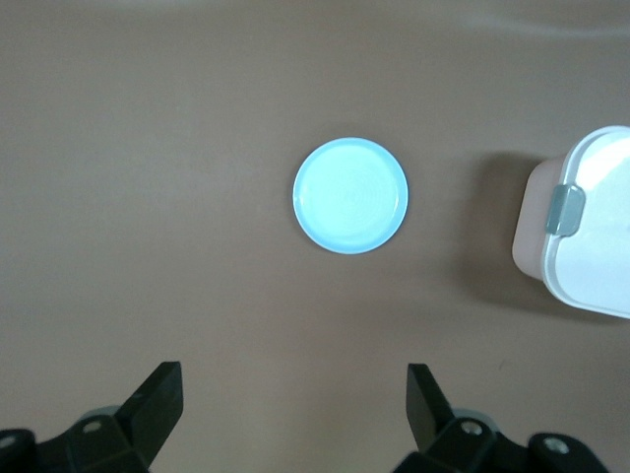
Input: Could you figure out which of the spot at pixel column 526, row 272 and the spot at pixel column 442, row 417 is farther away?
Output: the spot at pixel column 526, row 272
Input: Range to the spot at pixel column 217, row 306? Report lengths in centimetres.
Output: about 65.0 cm
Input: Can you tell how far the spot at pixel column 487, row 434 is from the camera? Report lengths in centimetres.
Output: about 10.3 cm
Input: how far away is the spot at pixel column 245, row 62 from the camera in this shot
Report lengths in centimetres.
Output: about 61.7 cm
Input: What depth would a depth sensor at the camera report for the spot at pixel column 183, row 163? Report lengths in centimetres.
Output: about 63.0 cm
